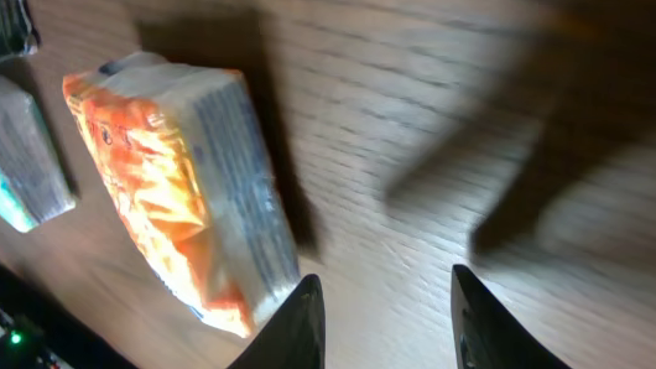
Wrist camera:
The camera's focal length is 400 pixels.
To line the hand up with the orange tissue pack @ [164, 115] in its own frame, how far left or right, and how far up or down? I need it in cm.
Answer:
left by 4.5 / up by 4.3
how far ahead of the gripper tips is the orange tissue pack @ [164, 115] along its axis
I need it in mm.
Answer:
9
